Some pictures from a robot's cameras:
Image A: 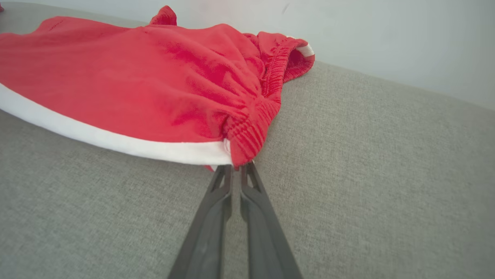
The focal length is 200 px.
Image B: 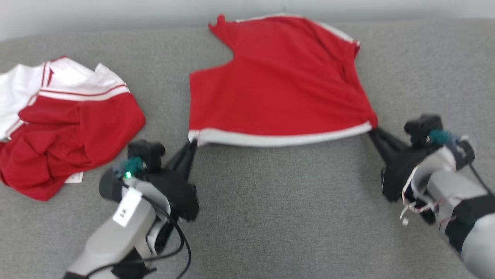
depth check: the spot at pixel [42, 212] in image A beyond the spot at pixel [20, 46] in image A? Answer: no
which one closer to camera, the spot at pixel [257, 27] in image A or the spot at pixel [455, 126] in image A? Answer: the spot at pixel [455, 126] in image A
